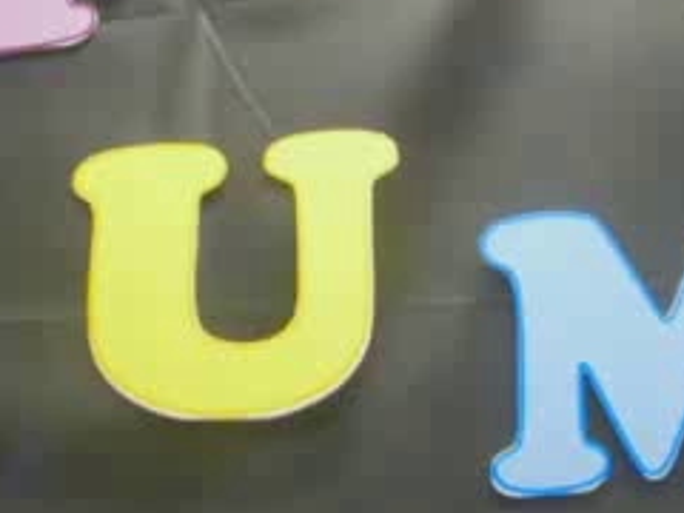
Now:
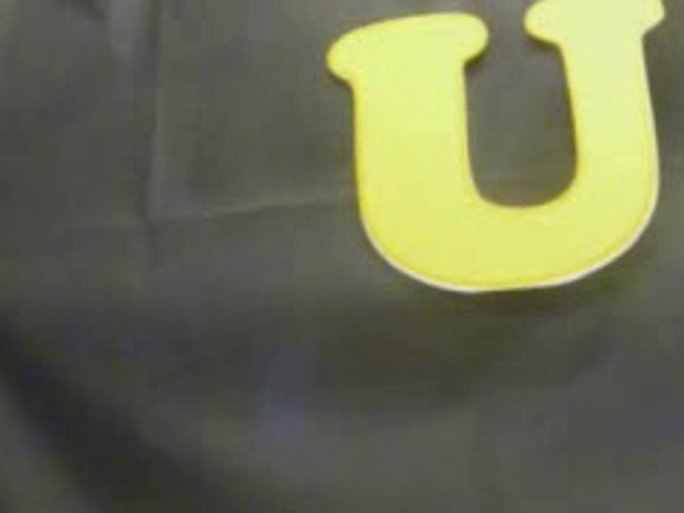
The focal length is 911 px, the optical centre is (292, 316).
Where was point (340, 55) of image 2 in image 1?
[85, 176]
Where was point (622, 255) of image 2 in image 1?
[333, 392]
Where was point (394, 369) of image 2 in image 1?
[116, 482]
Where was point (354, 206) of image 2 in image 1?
[83, 328]
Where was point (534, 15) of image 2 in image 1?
[273, 153]
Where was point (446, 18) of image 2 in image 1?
[189, 149]
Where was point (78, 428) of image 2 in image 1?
out of view
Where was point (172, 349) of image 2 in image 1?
out of view
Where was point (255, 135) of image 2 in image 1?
out of view
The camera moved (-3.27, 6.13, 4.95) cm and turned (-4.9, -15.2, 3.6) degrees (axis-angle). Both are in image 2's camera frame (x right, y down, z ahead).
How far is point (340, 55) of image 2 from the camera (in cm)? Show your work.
Same point in image 1: (85, 176)
Lens distortion: too large to triangulate
Depth: about 97.9 cm
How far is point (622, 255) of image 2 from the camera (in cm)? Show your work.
Same point in image 1: (333, 392)
Lens distortion: too large to triangulate
Depth: about 84.3 cm
